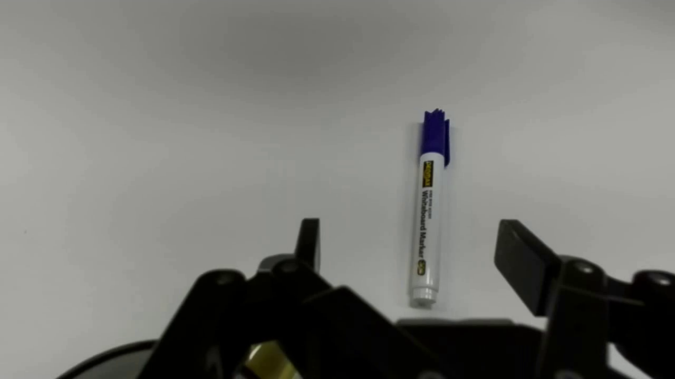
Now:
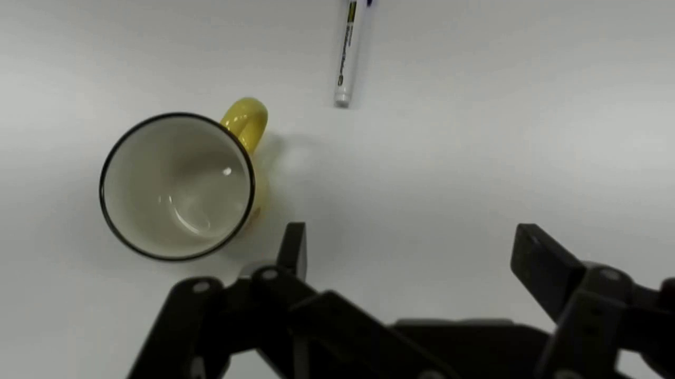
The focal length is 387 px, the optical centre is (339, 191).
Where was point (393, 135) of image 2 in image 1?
hidden
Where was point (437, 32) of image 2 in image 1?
[547, 208]
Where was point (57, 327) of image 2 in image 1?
out of view
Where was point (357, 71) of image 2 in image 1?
[444, 259]
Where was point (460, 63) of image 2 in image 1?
[589, 250]
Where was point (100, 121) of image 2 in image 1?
[45, 330]
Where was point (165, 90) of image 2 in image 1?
[159, 282]
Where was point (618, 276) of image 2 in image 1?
on the gripper
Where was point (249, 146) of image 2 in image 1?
out of view
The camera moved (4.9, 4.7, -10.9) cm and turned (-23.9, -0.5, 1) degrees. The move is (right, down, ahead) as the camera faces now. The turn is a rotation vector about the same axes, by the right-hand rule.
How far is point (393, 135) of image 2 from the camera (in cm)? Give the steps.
Match in image 1: hidden, so can't triangulate
Depth: about 33.3 cm
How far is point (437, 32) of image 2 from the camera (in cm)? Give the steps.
Match in image 1: (547, 208)
Lens distortion: small
With the camera's turn undone = (547, 208) rotated by (23.9, 0.5, -1) degrees = (566, 35)
Disparity in x = 566 - 437 = 129 px
Pixels from centre = 566 - 339 = 227 px
Depth = (focal length * move right - pixels from centre * move ahead) / disparity = (387 * 4.9 - 227 * (-10.9)) / 129 = (1896.3 - (-2474.3)) / 129 = 4370.6 / 129 = 33.9 cm
